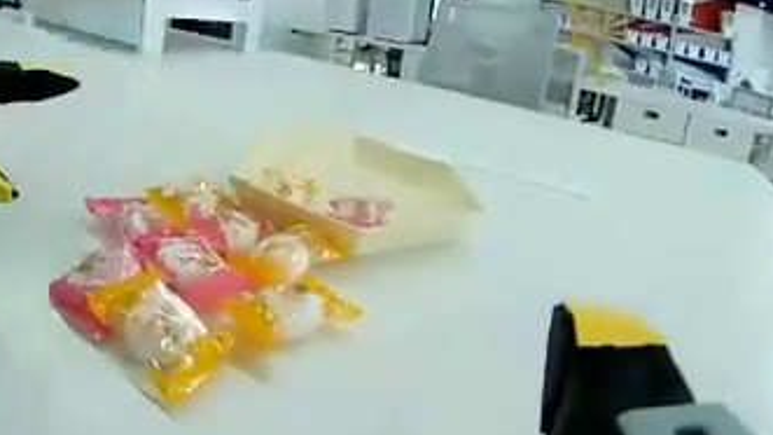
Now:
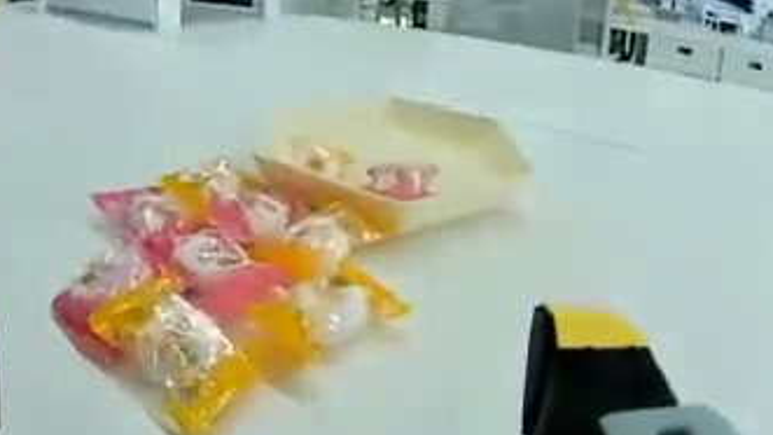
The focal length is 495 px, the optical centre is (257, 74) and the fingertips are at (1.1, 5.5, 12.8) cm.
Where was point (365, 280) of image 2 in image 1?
[323, 290]
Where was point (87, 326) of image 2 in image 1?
[83, 305]
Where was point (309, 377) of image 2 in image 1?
[271, 364]
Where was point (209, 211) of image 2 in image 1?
[189, 222]
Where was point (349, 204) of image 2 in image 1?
[312, 227]
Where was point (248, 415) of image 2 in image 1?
[220, 390]
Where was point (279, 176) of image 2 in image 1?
[251, 198]
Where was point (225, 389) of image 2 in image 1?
[201, 367]
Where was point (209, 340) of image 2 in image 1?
[188, 324]
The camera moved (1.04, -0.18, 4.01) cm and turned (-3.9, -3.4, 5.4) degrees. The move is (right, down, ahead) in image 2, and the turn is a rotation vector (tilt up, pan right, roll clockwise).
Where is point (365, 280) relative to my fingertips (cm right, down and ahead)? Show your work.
Match in image 1: (323, 290)
Lens distortion: noticeable, but triangulation still works here
With the camera's turn undone = (323, 290) rotated by (3.9, 3.4, -5.4) degrees = (369, 245)
Disparity in y = 245 - 280 = -35 px
Pixels from centre = 245 - 74 = 171 px
Depth = (focal length * move down - pixels from centre * move ahead) / disparity = (495 * (-0.18) - 171 * 4.01) / (-35) = (-89.1 - 685.71) / (-35) = -774.81 / (-35) = 22.1 cm
Right of the camera: about 5.2 cm
Down from the camera: about 10.0 cm
Offset = (right, down, depth) - fingertips = (5.2, 10.0, 22.1) - (1.1, 5.5, 12.8) = (4.1, 4.5, 9.3) cm
Between the fingers? no
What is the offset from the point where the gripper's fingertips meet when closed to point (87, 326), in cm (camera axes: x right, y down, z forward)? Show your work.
Match in image 1: (83, 305)
Lens distortion: noticeable, but triangulation still works here
With the camera's turn undone = (83, 305) rotated by (3.9, 3.4, -5.4) degrees = (140, 275)
Disparity in x = 140 - 87 = 53 px
Pixels from centre = 140 - 257 = -117 px
Depth = (focal length * move right - pixels from centre * move ahead) / disparity = (495 * 1.04 - (-117) * 4.01) / 53 = (514.8 - (-469.17)) / 53 = 983.97 / 53 = 18.6 cm
Right of the camera: about -7.4 cm
Down from the camera: about 11.0 cm
Offset = (right, down, depth) - fingertips = (-7.4, 11.0, 18.6) - (1.1, 5.5, 12.8) = (-8.5, 5.5, 5.8) cm
Between the fingers? no
